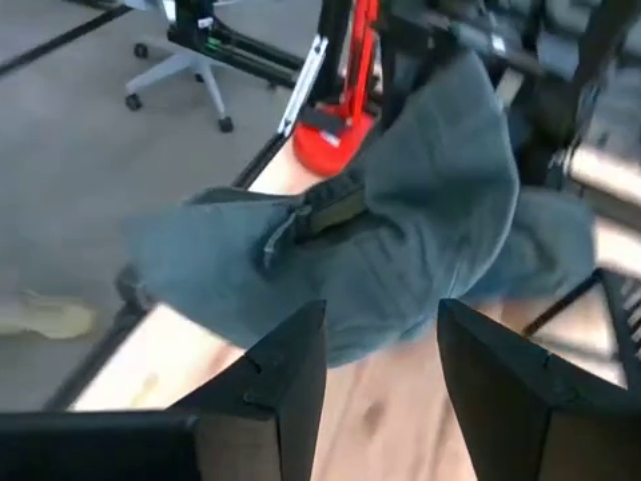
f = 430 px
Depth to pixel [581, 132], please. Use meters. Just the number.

0.602

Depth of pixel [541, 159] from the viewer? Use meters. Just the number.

0.650

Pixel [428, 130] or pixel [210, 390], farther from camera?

pixel [428, 130]

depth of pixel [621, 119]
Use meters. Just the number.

2.678

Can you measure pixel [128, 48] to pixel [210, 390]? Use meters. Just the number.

2.501

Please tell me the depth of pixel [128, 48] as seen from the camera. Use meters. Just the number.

2.175

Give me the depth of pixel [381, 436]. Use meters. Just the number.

0.415

